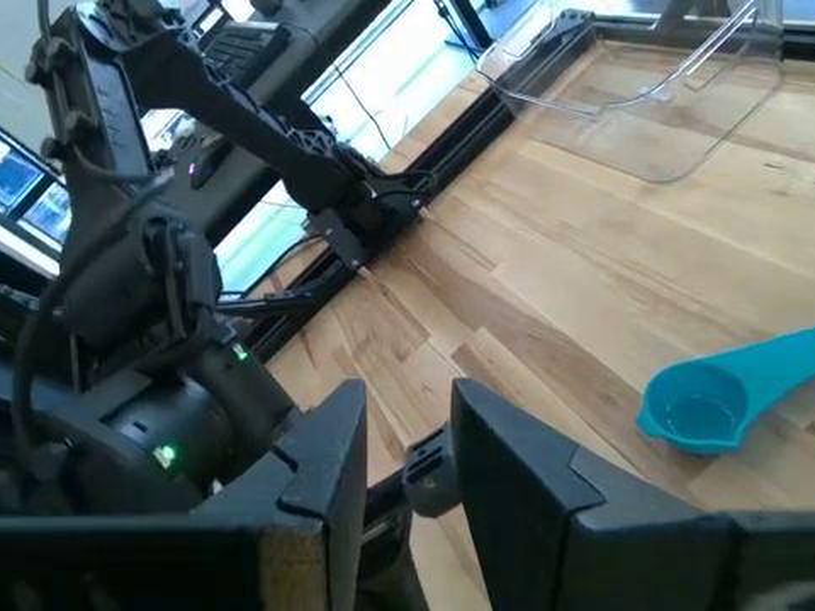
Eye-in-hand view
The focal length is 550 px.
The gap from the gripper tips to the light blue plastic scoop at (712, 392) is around 34.4 cm.
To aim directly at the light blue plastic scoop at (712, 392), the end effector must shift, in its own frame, down.
